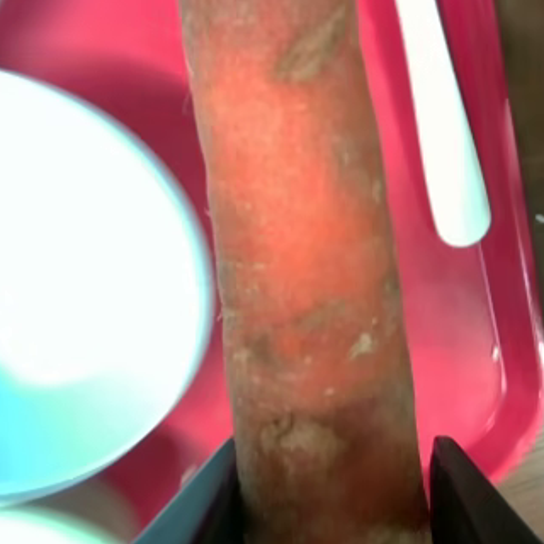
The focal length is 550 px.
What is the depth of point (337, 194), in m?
0.076
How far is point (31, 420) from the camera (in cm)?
18.0
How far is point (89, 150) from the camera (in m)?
0.178
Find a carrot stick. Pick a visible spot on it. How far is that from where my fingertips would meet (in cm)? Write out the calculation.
Where the fingertips would meet: pixel (340, 465), depth ≈ 9.5 cm
Carrot stick: pixel (317, 356), depth ≈ 7.6 cm
Forward = object depth − fingertip depth = 7.6 − 9.5 = -1.9 cm
Right of the fingertips ≈ -0.3 cm
Down from the fingertips ≈ -2.2 cm
Total distance = √(forward² + right² + down²) = √((-1.9)² + (-0.3)² + (-2.2)²) = 2.9 cm
